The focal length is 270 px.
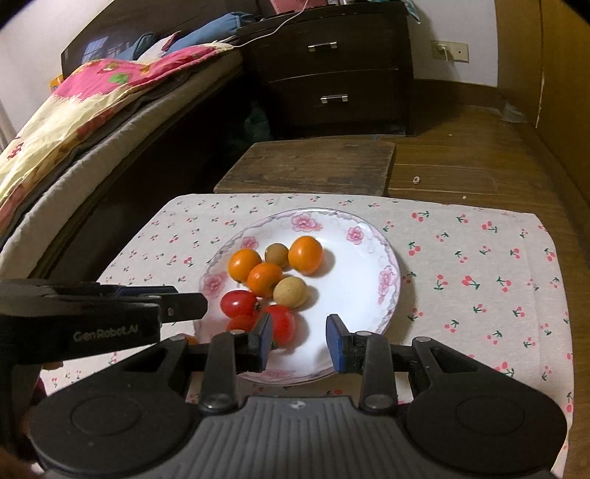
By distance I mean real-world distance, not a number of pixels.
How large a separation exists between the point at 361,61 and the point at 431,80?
50.8 cm

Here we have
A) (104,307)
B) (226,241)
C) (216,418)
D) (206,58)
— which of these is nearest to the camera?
(216,418)

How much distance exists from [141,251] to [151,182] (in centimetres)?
21.7

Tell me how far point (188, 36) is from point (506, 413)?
50.28 inches

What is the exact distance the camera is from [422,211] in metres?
0.278

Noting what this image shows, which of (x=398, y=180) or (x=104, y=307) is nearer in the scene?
(x=104, y=307)

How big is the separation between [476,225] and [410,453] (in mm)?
281

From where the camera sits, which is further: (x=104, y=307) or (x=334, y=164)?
(x=334, y=164)

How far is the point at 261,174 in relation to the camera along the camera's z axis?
432 mm

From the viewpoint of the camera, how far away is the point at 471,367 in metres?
0.065

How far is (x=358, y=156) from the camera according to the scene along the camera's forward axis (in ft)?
1.313

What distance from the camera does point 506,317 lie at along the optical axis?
0.601 feet

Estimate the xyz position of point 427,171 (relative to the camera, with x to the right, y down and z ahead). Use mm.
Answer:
(386, -254, 729)

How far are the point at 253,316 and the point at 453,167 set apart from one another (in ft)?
2.564

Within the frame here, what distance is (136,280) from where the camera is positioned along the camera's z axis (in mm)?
333

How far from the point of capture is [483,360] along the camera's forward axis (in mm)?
169

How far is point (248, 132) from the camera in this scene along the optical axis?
877 mm

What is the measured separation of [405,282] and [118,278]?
1.251ft

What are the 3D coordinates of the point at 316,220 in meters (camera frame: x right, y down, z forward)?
(0.019, -0.037, 0.288)

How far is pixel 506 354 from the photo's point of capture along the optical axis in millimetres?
164

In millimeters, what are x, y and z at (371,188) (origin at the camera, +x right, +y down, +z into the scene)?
(95, -89, 345)

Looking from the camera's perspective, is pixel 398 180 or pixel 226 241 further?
pixel 398 180

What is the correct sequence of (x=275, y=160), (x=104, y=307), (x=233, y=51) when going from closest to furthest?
(x=104, y=307), (x=275, y=160), (x=233, y=51)
